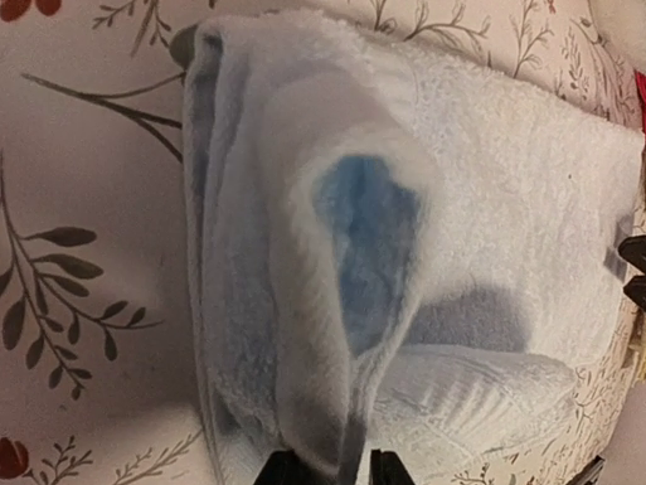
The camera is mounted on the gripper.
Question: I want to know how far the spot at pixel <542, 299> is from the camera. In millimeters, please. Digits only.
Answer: 182

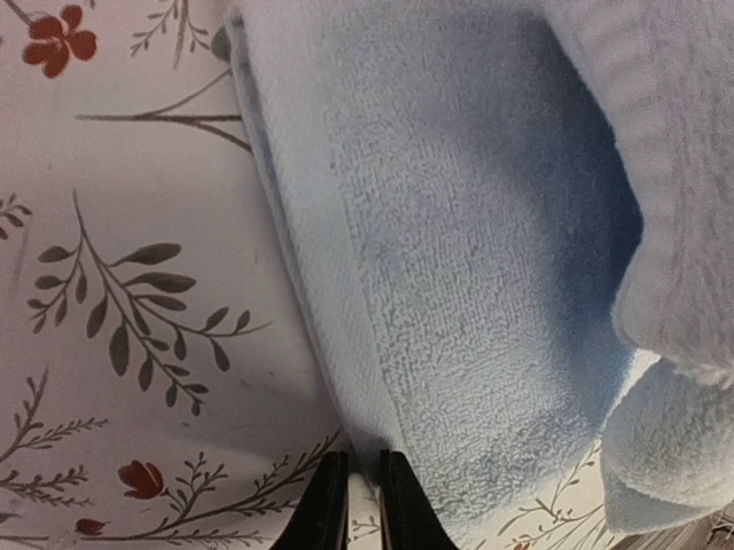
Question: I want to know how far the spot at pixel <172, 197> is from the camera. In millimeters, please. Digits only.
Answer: 74

